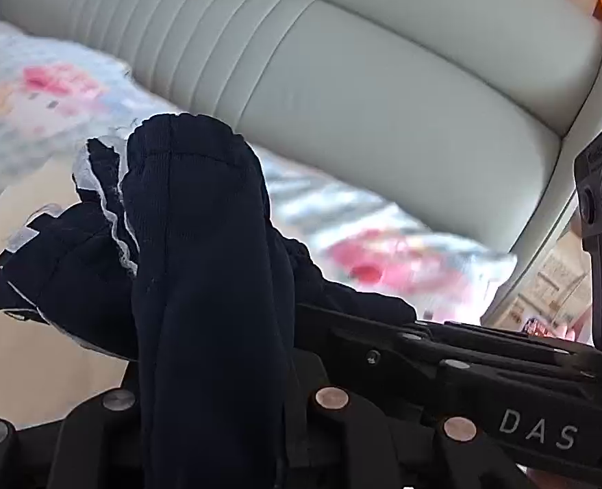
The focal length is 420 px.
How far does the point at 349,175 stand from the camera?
62.2 centimetres

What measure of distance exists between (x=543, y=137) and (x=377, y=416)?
63.4cm

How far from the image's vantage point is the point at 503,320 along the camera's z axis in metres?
0.609

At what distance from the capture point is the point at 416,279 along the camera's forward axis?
0.463m

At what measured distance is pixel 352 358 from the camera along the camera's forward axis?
132 millimetres

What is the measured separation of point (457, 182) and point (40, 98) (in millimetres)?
610

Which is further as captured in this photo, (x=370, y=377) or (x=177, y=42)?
(x=177, y=42)

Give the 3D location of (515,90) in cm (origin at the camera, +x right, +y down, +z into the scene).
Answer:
(34.5, -22.6, 56.7)

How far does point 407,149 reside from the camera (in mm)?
590

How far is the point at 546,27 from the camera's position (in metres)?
0.509

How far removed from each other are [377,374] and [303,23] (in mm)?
633

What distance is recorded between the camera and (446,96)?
581 mm

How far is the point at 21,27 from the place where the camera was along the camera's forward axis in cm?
85.9

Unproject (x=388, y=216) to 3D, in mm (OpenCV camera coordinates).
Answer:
(113, -35, 535)

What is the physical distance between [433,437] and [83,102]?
60.6 centimetres

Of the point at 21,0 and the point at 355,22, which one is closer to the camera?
the point at 355,22

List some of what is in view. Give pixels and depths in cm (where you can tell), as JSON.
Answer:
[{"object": "dark navy garment", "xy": [204, 275]}, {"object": "grey headboard", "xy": [298, 29], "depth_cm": 62.0}]

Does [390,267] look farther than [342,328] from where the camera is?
Yes
